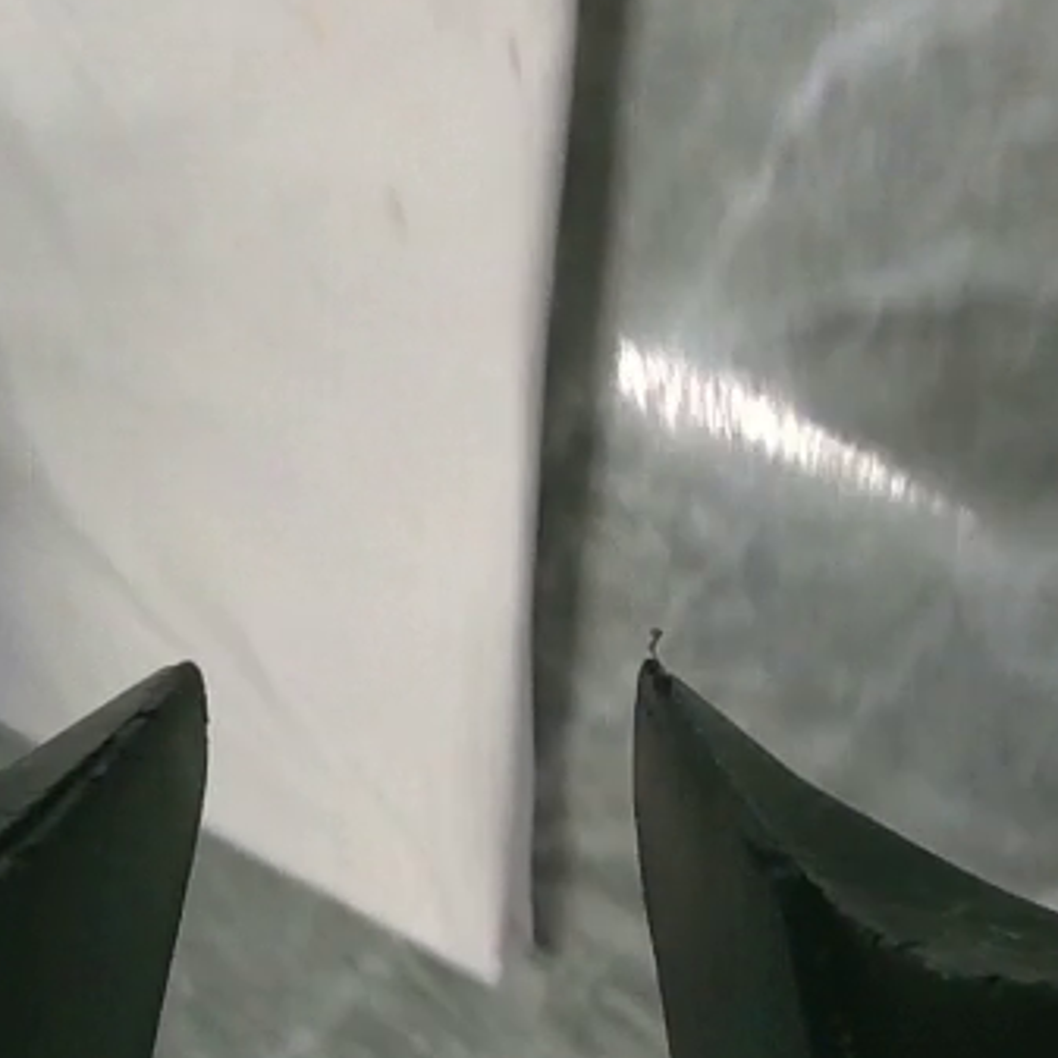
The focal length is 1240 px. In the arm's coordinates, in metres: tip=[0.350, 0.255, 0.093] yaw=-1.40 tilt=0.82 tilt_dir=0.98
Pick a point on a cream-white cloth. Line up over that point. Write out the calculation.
Cream-white cloth: at (158, 136)
Spot straight below the gripper: (719, 530)
Offset right in the image ~ -0.122 m
Offset up in the image ~ 0.062 m
Image right, in the arm's axes = (cos(yaw), sin(yaw)) = (cos(-1.40), sin(-1.40)) = (0.170, -0.985)
Image up, in the arm's axes = (-sin(yaw), cos(yaw)) = (0.985, 0.170)
Move = offset right * image right + offset up * image up = -0.122 * (0.170, -0.985) + 0.062 * (0.985, 0.170) = (0.040, 0.131) m
New position = tip + move = (0.350, 0.255) + (0.040, 0.131) = (0.390, 0.386) m
Distance to move = sqrt(0.040**2 + 0.131**2) = 0.137 m
Lined up to begin with (within 0.02 m)? 0.137 >= 0.02, so no
